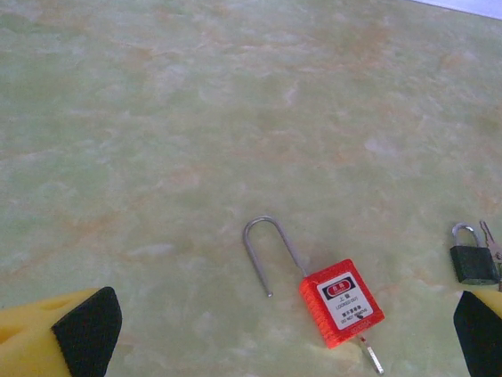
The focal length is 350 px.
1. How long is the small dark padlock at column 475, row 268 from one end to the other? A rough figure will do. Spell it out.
two inches
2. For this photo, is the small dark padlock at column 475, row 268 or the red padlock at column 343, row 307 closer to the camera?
the red padlock
